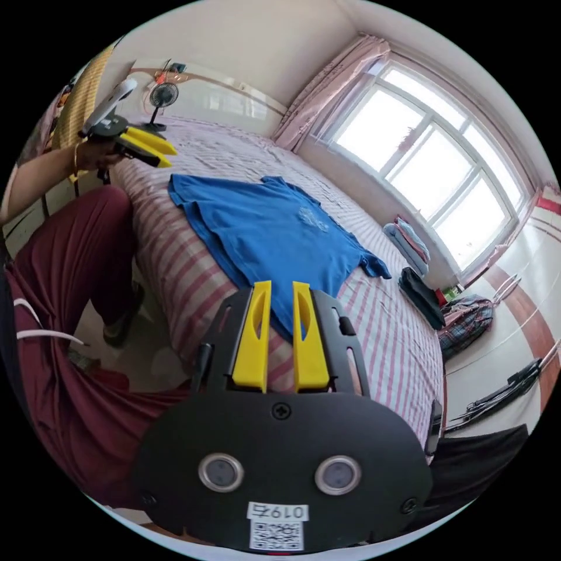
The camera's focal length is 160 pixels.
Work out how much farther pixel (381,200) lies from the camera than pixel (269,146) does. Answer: 0.354 m
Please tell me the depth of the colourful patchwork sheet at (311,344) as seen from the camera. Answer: I don't see any colourful patchwork sheet in this image.
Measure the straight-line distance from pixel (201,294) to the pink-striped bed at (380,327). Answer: 0.547 m
